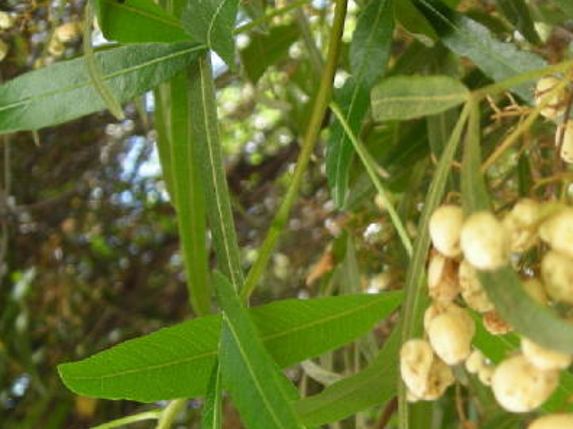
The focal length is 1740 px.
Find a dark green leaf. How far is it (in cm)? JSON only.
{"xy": [201, 335], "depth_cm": 19.6}
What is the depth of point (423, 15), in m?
0.22
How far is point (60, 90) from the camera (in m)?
0.21
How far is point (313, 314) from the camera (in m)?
0.20
